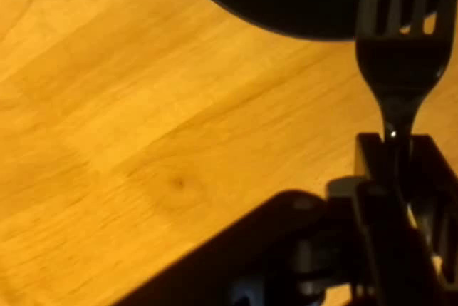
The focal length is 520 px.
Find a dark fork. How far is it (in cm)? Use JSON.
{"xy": [402, 52], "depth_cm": 15.4}
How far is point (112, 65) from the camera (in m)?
0.29
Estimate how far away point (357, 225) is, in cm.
11.3
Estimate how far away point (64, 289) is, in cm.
35.1
